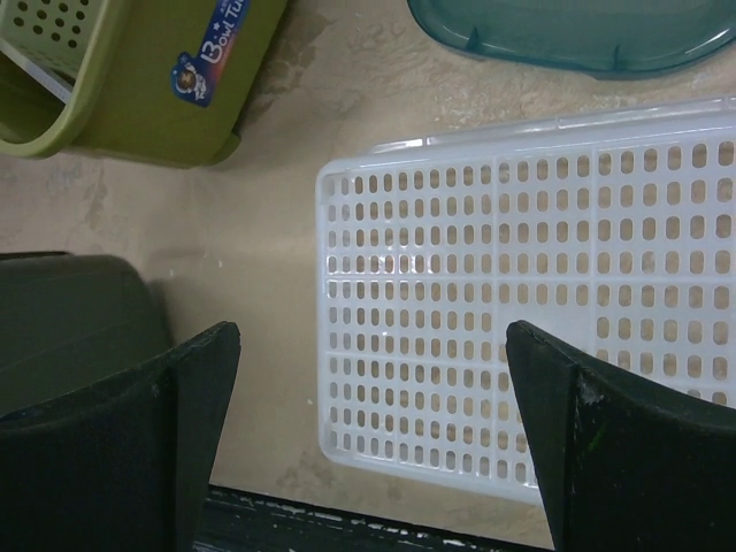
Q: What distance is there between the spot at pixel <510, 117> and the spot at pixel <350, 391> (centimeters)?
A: 23 cm
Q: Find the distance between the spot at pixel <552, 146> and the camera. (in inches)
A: 9 in
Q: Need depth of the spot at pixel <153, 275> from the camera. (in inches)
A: 20 in
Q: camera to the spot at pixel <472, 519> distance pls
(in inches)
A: 14 in
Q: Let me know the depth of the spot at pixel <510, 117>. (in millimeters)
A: 329 mm
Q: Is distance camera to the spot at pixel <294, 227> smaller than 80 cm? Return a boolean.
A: true
